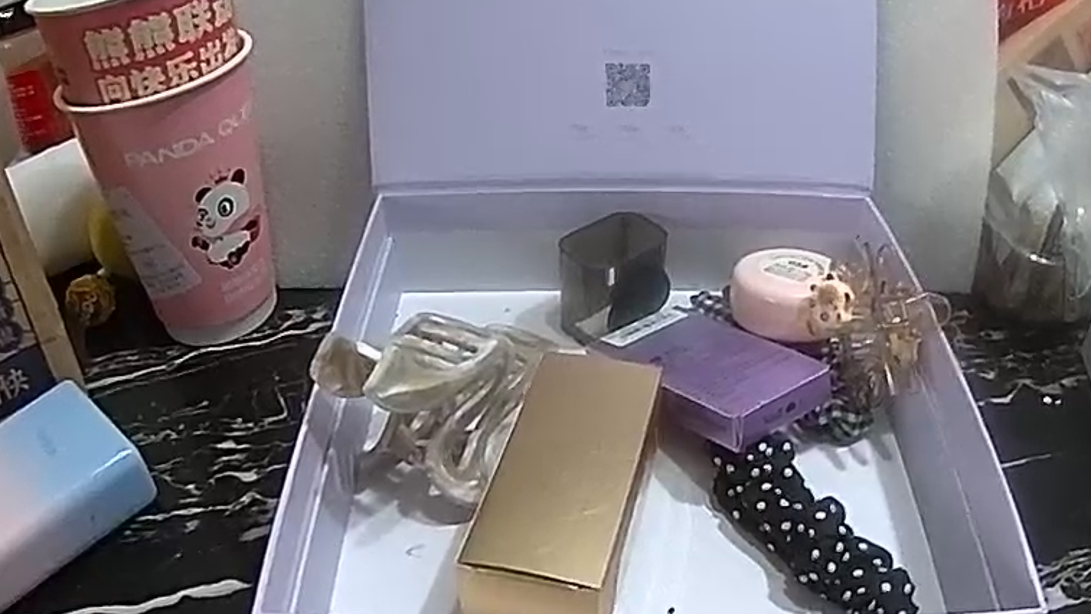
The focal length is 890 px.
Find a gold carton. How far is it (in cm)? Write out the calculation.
Location: (565, 483)
Edges: (494, 476), (633, 512)
Size in the image = √((633 − 494)² + (512 − 476)²) = 144 px
Physical size ≈ 4.5 cm
Depth = focal length × physical size / size in the image = 890 × 4.5 / 144 = 27.8 cm
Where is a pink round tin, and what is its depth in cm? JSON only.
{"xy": [774, 294], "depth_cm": 32.5}
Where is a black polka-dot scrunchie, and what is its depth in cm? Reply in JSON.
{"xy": [816, 528], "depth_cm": 27.3}
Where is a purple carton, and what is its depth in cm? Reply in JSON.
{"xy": [729, 376], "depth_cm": 31.1}
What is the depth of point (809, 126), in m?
0.349
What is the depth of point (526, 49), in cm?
35.1
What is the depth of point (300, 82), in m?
0.372
